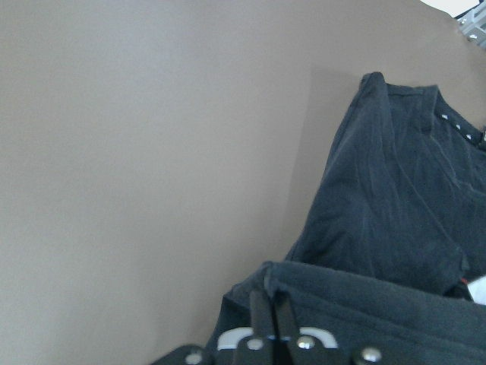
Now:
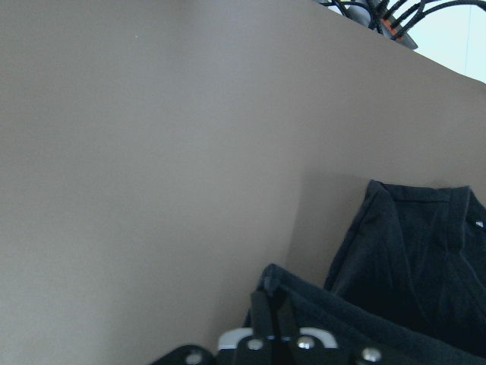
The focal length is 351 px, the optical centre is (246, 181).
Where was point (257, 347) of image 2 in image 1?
on the gripper
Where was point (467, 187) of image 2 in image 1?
[436, 85]
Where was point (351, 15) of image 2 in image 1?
out of view
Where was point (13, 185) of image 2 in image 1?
[88, 57]
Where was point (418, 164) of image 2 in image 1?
[399, 68]
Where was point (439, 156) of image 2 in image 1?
[414, 64]
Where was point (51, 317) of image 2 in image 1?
[128, 154]
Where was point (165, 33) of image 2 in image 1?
out of view
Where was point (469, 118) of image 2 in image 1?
[437, 38]
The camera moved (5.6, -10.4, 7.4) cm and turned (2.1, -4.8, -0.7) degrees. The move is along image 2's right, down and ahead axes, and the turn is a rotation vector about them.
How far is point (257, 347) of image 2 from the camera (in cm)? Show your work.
In image 1: it moves with the camera, so can't triangulate
Estimated depth ≈ 11.0 cm
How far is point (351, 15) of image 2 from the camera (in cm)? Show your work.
In image 1: out of view, so can't triangulate
Estimated depth ≈ 46.0 cm
